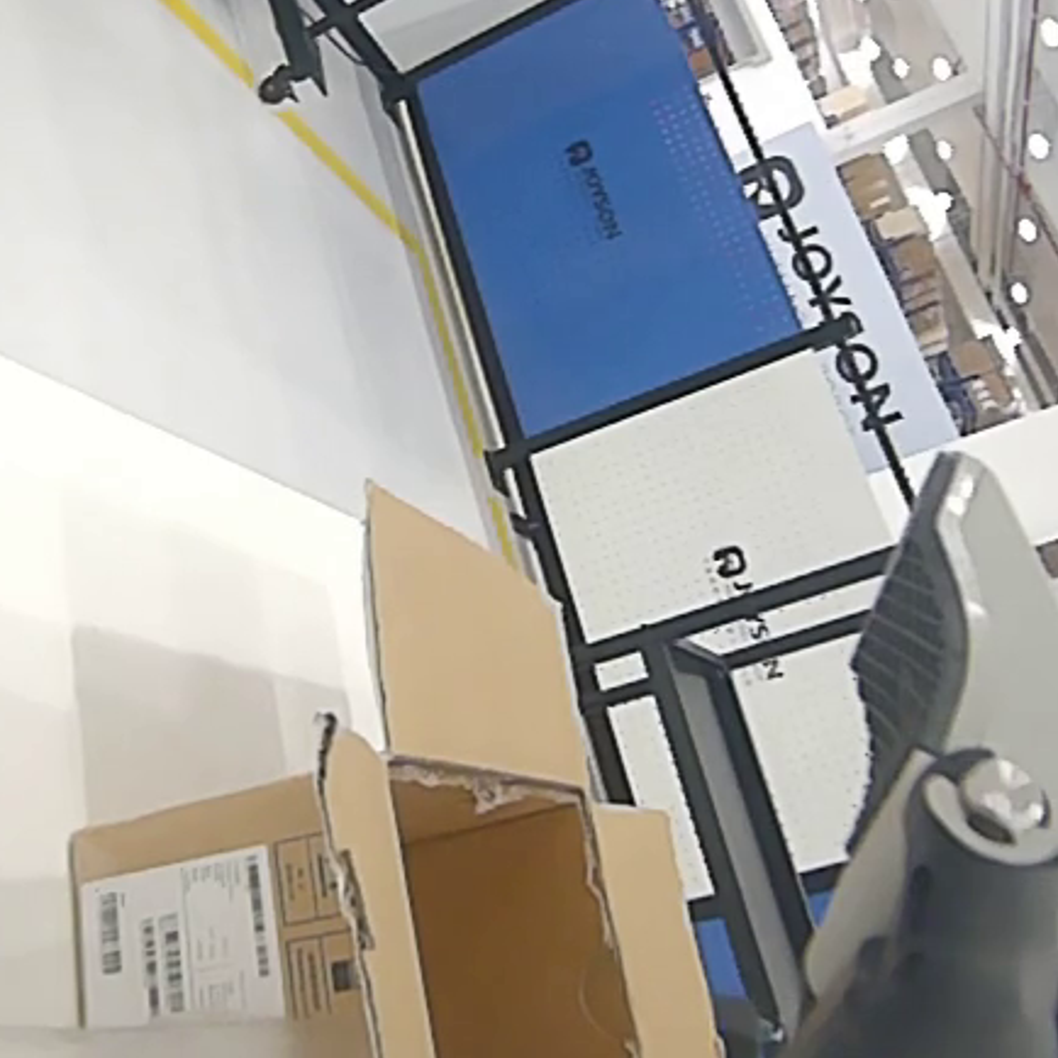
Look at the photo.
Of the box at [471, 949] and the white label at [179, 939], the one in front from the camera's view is the white label.
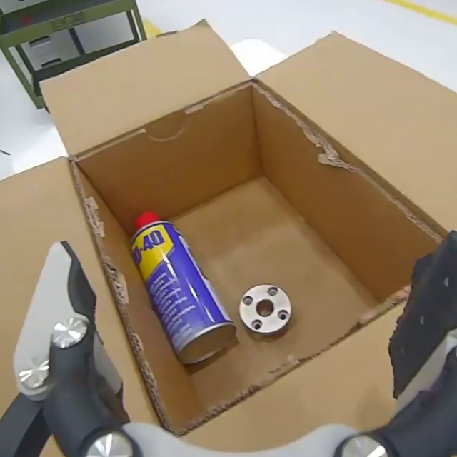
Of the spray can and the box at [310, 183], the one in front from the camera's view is the spray can.
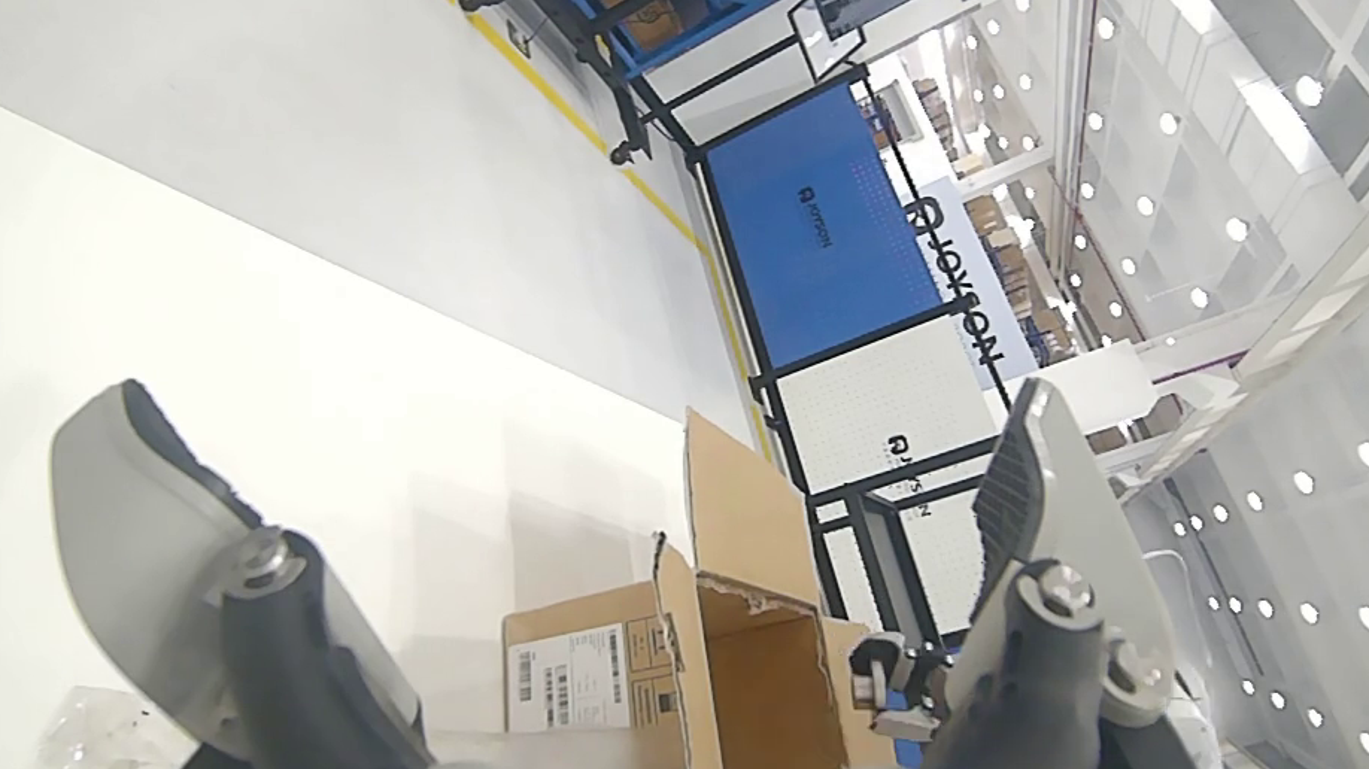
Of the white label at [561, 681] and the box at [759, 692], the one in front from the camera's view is the white label.
